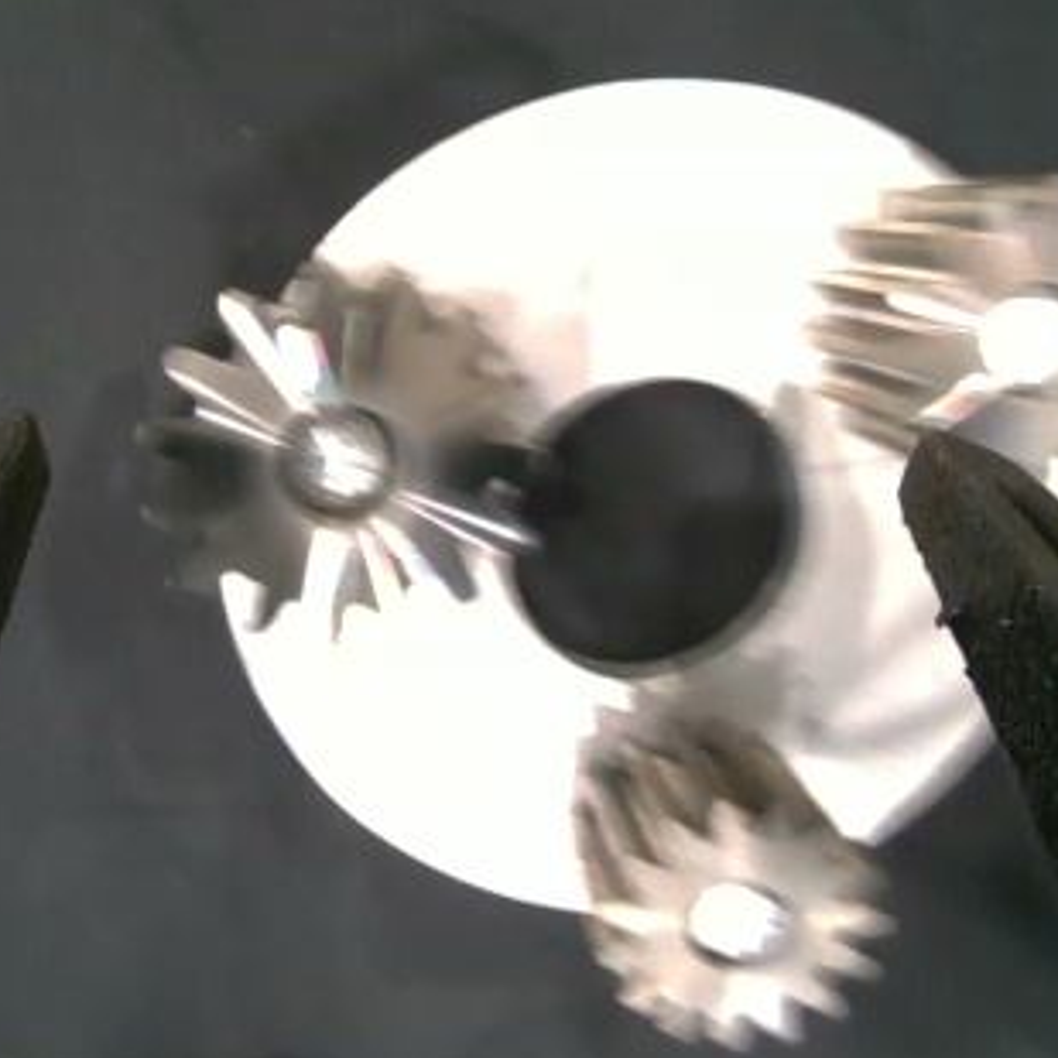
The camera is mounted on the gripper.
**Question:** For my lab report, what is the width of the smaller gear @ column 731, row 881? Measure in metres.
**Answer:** 0.04 m

